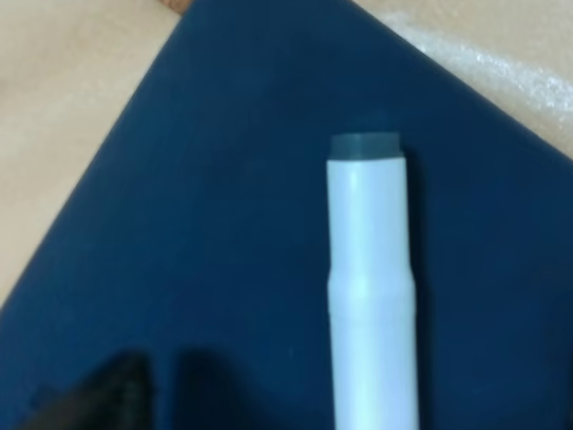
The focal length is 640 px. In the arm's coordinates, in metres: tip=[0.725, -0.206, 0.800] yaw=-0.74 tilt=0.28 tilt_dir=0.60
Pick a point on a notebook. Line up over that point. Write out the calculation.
Notebook: at (212, 238)
Spot straight below the gripper: (344, 360)
Error right in the picture ≈ -0.029 m
Error up in the picture ≈ 0.024 m
Picture right, in the arm's axes = (cos(yaw), sin(yaw)) = (cos(-0.74), sin(-0.74)) = (0.738, -0.674)
Picture up, in the arm's axes = (-sin(yaw), cos(yaw)) = (0.674, 0.738)
Move = error right × picture right + error up × picture up = -0.029 × (0.738, -0.674) + 0.024 × (0.674, 0.738) = (-0.005, 0.037) m
New position = tip + move = (0.725, -0.206) + (-0.005, 0.037) = (0.720, -0.169) m
Distance to move = √((-0.005)² + 0.037²) = 0.037 m
Lined up to begin with (within 0.02 m)? 0.037 ≥ 0.02, so no
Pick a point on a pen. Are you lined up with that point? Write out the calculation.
Pen: at (368, 312)
Spot straight below the gripper: (344, 360)
Error right in the picture ≈ 0.005 m
Error up in the picture ≈ 0.010 m
Picture right, in the arm's axes = (cos(yaw), sin(yaw)) = (cos(-0.74), sin(-0.74)) = (0.738, -0.674)
Picture up, in the arm's axes = (-sin(yaw), cos(yaw)) = (0.674, 0.738)
Move = error right × picture right + error up × picture up = 0.005 × (0.738, -0.674) + 0.010 × (0.674, 0.738) = (0.010, 0.004) m
New position = tip + move = (0.725, -0.206) + (0.010, 0.004) = (0.735, -0.202) m
Distance to move = √(0.010² + 0.004²) = 0.011 m
Lined up (within 0.02 m)? 0.011 < 0.02, so yes
